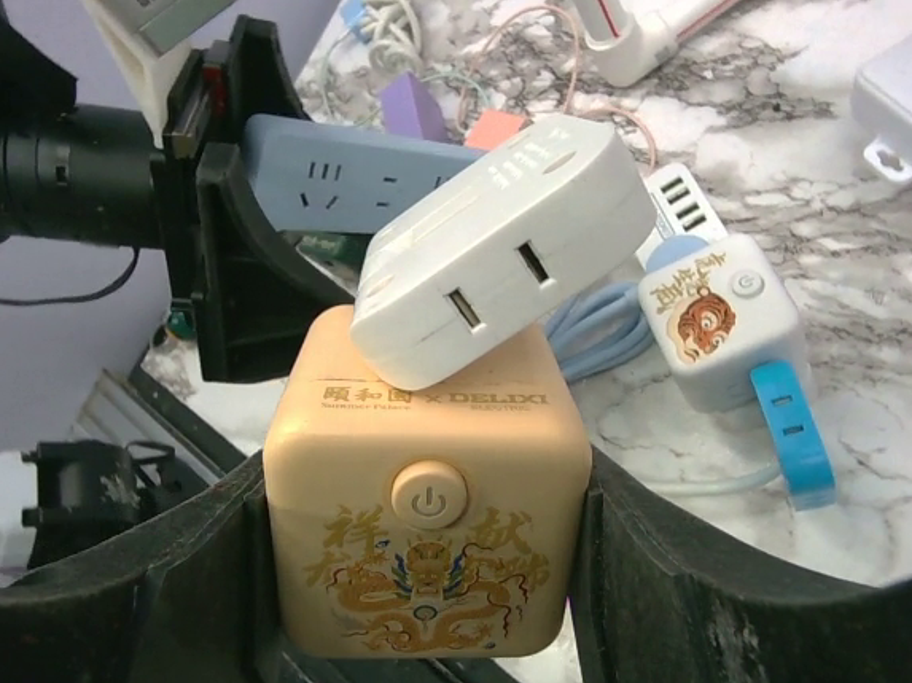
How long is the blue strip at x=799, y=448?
I'd put the blue strip at x=799, y=448 at 2.5 inches.
